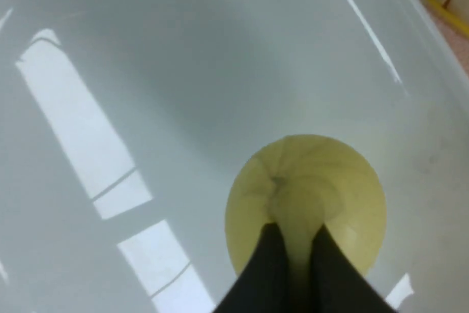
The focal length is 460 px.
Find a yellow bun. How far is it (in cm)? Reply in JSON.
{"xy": [306, 185], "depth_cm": 11.1}
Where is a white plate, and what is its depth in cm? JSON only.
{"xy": [141, 59], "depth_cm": 20.1}
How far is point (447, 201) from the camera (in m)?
0.167
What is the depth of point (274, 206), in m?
0.110
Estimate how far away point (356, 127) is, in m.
0.179
